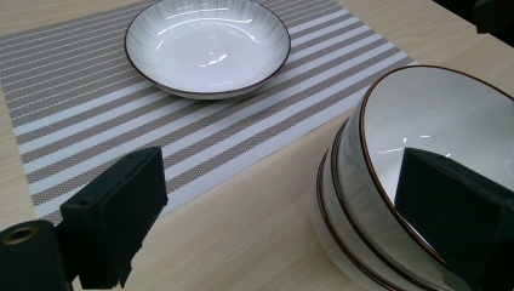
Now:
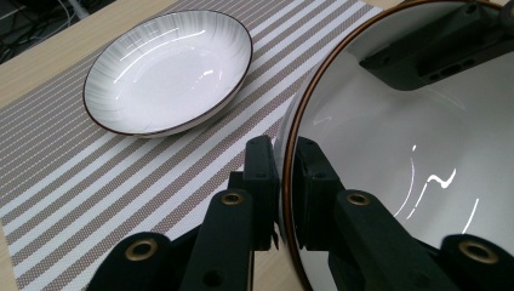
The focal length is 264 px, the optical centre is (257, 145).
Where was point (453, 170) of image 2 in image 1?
hidden
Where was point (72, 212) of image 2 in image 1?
[94, 147]
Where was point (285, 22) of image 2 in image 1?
[314, 32]
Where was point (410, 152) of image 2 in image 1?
hidden
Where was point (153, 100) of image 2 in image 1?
[187, 65]
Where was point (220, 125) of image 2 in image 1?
[247, 103]
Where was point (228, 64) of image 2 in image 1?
[262, 53]
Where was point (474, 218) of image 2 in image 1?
hidden
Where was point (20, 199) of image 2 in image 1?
[38, 123]
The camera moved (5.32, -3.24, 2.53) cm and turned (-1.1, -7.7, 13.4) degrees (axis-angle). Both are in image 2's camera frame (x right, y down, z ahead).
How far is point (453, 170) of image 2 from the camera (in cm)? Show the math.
Same point in image 1: hidden, so can't triangulate
Estimated depth: about 13.5 cm
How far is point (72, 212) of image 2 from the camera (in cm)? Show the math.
Same point in image 1: (94, 147)
Lens distortion: small
Without the rotation = (94, 147) rotated by (1.1, 7.7, -13.4) degrees = (143, 173)
Parallax in x = 143 - 72 = 71 px
Pixels from centre = 143 - 257 = -114 px
Depth = (focal length * move right - pixels from centre * move ahead) / parallax = (264 * 5.32 - (-114) * 2.53) / 71 = (1404.48 - (-288.42)) / 71 = 1692.9 / 71 = 23.8 cm
